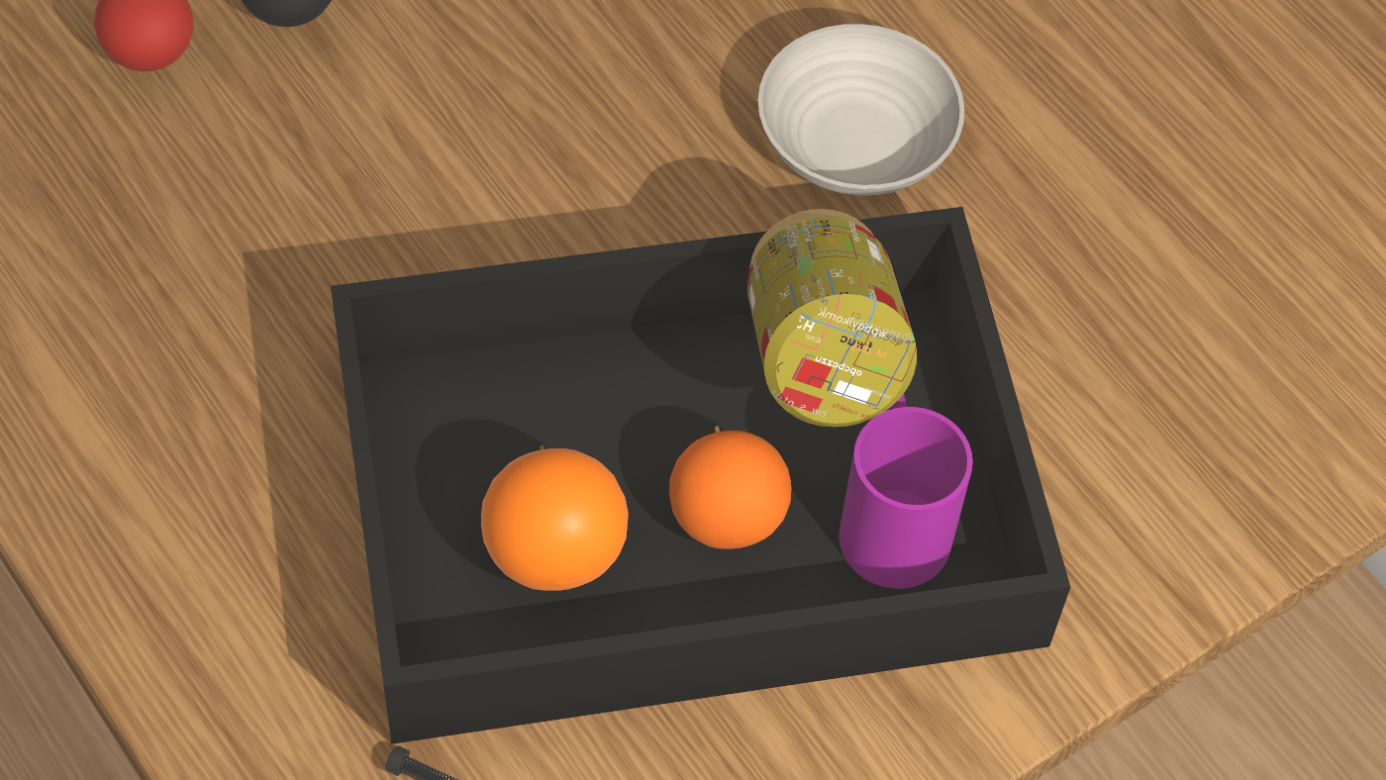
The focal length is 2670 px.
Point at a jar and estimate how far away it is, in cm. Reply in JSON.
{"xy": [830, 319], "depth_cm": 146.2}
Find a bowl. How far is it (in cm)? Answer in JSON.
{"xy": [860, 109], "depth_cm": 173.2}
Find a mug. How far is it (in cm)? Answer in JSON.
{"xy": [910, 474], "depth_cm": 156.4}
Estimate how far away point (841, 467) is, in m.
1.593
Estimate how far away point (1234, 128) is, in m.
1.742
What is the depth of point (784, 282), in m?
1.495
